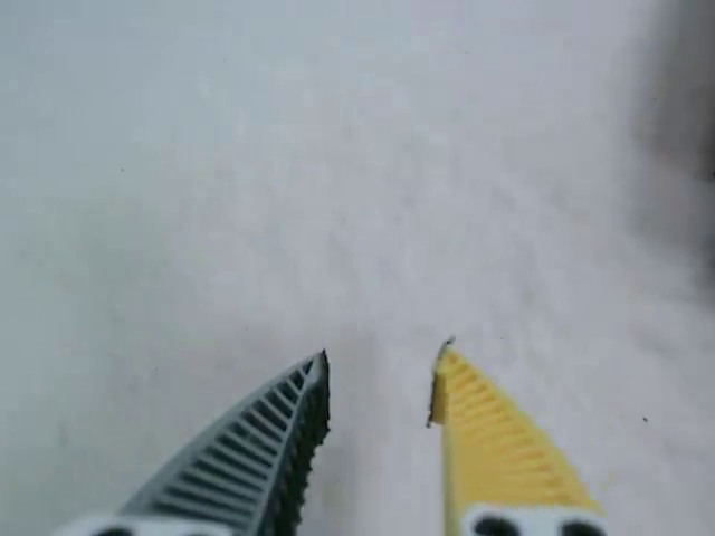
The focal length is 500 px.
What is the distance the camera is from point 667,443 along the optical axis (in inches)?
6.59

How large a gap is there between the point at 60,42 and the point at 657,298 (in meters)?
0.30

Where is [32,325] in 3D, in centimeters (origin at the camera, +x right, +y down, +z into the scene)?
(-12.5, 2.0, 19.6)

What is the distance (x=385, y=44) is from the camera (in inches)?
9.58

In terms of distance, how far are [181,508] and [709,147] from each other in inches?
8.97

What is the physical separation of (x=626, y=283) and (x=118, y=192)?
0.21 metres

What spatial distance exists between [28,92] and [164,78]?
6.8 centimetres

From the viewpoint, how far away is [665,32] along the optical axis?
226 mm

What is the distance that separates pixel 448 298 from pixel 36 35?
0.824 ft

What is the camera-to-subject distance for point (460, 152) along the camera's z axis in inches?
8.56

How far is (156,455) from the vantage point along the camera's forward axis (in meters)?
0.17

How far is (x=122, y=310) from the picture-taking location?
0.20 m

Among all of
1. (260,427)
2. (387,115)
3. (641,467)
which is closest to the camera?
(260,427)

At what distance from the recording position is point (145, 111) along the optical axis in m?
0.24

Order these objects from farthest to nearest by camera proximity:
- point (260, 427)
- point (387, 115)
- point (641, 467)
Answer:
point (387, 115), point (641, 467), point (260, 427)

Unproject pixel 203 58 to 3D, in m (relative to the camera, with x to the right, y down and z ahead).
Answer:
(-0.074, -0.104, 0.246)

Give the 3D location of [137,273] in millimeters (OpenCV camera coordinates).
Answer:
(-87, 0, 202)

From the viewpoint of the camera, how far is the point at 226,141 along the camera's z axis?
0.742ft

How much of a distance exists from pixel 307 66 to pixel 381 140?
0.06 metres

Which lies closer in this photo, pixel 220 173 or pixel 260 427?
pixel 260 427

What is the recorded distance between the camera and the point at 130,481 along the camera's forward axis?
0.17m

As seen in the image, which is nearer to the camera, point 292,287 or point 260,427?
point 260,427

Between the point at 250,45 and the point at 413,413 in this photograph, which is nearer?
the point at 413,413
